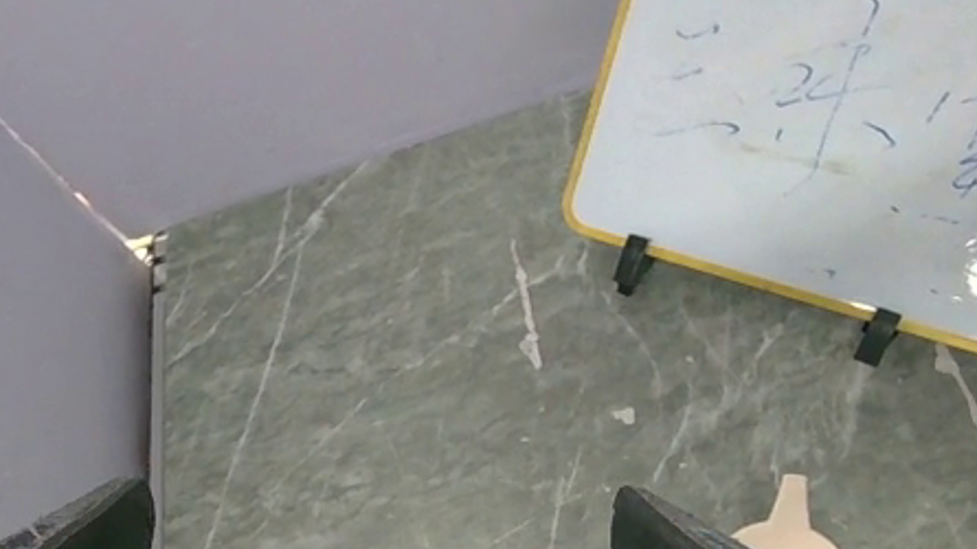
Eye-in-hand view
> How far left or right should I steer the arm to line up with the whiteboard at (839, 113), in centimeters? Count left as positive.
-24.7
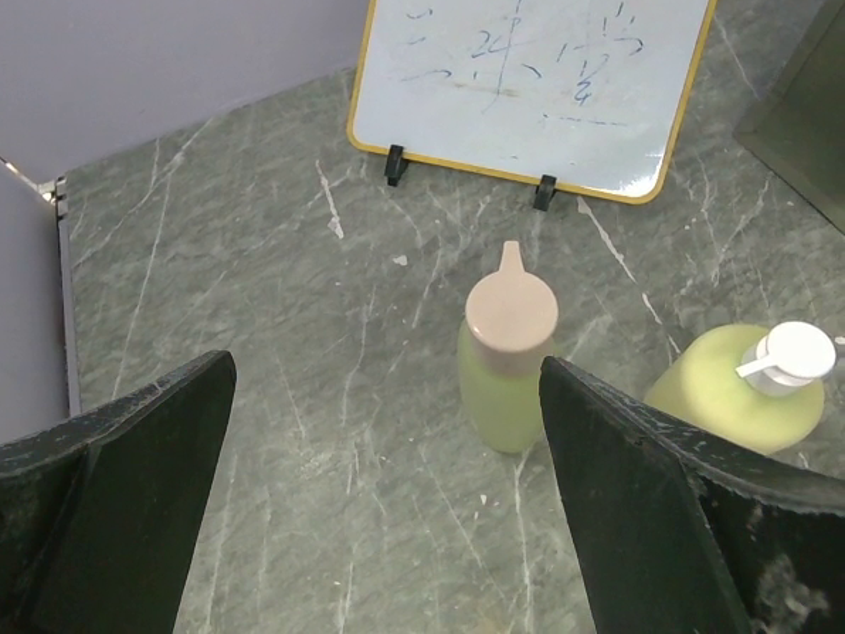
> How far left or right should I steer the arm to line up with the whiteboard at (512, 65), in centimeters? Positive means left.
-10.5
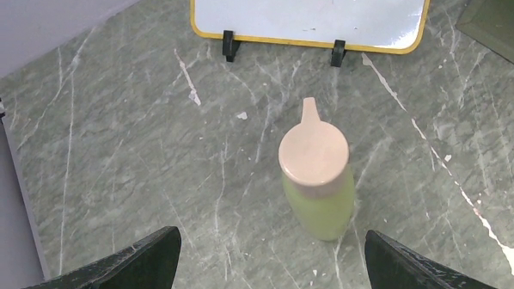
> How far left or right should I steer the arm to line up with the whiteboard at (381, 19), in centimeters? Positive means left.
-12.4
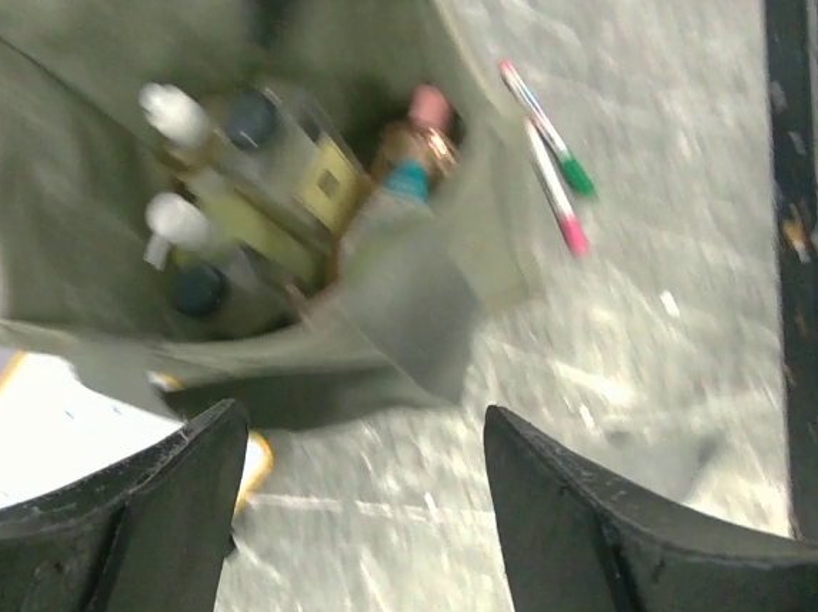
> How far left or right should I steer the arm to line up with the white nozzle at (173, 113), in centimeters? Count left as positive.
+13.3
